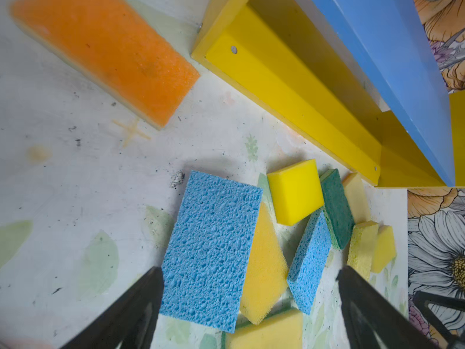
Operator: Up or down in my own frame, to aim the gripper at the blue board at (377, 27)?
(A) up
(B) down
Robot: A
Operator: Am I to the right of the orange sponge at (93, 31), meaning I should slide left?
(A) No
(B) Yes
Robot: B
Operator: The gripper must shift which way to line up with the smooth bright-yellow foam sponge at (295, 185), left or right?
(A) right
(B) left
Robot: A
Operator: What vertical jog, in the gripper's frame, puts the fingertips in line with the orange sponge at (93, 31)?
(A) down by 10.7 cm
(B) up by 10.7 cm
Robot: B
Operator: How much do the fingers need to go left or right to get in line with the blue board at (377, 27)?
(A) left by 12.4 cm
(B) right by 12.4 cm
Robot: B
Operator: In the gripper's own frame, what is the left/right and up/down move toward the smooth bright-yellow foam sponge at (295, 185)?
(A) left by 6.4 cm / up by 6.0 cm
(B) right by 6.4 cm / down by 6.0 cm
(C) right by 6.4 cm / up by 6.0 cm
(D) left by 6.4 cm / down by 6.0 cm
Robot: B
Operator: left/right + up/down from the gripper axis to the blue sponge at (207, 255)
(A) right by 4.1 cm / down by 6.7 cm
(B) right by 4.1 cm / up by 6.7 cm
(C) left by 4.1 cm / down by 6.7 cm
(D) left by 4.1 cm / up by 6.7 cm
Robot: C
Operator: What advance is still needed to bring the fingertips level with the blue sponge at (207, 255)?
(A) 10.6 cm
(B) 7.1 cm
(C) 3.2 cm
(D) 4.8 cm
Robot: B
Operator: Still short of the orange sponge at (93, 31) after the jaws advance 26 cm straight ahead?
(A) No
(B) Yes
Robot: A
